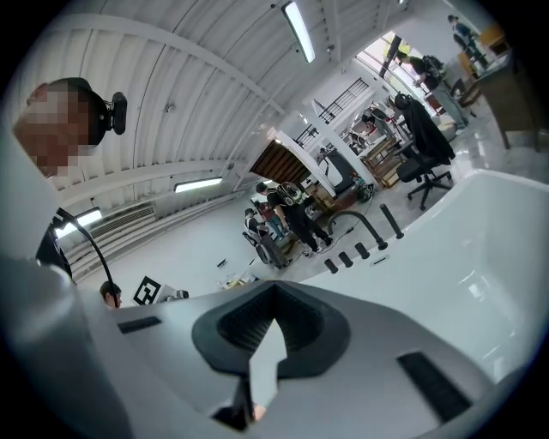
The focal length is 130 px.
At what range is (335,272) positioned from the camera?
1.937 ft

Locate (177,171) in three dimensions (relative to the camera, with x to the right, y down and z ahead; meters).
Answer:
(-1.442, -0.651, 1.586)

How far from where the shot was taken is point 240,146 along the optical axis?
2547 millimetres

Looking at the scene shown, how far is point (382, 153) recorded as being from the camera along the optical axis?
1723mm

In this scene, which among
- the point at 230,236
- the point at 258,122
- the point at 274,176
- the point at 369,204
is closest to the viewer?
the point at 369,204

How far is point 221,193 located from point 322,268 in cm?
327.0

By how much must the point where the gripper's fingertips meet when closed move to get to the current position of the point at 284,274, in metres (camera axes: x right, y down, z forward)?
(0.180, 1.025, 2.131)

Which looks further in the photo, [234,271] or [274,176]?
[274,176]

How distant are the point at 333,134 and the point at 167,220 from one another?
11.937ft

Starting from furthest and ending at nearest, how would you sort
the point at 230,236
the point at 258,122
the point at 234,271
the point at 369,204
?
1. the point at 230,236
2. the point at 234,271
3. the point at 258,122
4. the point at 369,204

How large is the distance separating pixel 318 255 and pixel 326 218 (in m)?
1.12

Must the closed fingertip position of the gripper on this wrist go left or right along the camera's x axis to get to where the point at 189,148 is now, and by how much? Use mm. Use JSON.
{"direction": "left", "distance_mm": 1295}

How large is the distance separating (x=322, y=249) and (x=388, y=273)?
5.134 ft

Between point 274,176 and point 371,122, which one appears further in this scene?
point 274,176

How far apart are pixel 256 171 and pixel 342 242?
3.04m

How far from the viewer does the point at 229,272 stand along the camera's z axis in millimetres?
2671

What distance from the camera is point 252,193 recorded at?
4.74 metres

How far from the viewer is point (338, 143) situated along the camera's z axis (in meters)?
2.25

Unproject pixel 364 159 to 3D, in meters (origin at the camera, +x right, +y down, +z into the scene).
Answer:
(1.621, -1.037, 1.965)

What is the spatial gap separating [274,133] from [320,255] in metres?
2.73

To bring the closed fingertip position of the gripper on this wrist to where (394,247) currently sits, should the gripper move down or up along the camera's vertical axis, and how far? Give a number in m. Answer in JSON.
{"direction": "down", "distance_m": 0.078}

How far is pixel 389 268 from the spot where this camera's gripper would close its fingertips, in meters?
0.62

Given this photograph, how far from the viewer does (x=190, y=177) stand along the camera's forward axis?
2.14m

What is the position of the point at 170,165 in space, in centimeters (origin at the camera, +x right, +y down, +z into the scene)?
(-151.9, -72.8, 150.4)

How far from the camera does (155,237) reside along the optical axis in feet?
6.59

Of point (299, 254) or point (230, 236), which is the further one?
point (230, 236)

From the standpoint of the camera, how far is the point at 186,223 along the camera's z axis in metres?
2.66
